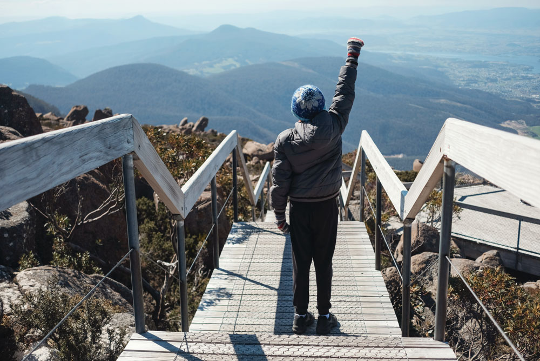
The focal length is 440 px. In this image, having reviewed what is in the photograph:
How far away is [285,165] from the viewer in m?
2.64

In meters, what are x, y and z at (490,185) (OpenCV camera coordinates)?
(10.16, 0.22, 20.44)

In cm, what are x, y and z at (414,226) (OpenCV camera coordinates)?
(277, 88, 845)

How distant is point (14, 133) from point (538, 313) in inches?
308

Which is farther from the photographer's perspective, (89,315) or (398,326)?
(89,315)

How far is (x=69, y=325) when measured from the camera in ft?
10.7

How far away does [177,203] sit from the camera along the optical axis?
8.26 feet

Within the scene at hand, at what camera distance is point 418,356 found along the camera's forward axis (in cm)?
212

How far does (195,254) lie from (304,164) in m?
4.76

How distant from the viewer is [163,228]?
800 cm

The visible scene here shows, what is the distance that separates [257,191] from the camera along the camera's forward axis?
621 cm

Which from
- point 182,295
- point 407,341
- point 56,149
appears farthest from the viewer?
point 182,295

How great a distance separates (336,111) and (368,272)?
158cm

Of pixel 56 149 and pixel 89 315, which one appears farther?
pixel 89 315

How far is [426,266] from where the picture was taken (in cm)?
616

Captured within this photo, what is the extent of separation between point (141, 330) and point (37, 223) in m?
4.26

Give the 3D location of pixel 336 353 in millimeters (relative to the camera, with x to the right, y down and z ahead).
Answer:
(327, 854, 2188)

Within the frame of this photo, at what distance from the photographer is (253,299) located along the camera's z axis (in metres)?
3.34

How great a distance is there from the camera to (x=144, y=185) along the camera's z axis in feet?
30.9

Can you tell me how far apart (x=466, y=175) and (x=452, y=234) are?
10853mm

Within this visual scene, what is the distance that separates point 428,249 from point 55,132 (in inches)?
307

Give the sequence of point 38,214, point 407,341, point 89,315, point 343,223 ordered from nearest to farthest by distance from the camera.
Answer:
1. point 407,341
2. point 89,315
3. point 343,223
4. point 38,214

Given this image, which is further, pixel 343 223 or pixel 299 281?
pixel 343 223
